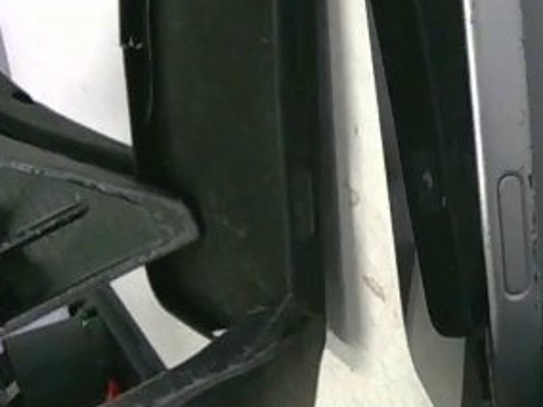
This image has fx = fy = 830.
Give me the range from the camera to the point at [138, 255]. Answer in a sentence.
The camera's distance to the point at [138, 255] comes out to 10.6 inches.
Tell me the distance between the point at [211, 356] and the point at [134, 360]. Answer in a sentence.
In the real scene, the point at [211, 356] and the point at [134, 360] are separated by 16.4 inches, point to point.
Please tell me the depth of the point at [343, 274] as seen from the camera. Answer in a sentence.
Along the camera's viewing axis, the point at [343, 274] is 9.0 inches out.
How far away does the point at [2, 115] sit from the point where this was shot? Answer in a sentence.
From where the picture was taken, the point at [2, 115] is about 11.3 inches away.
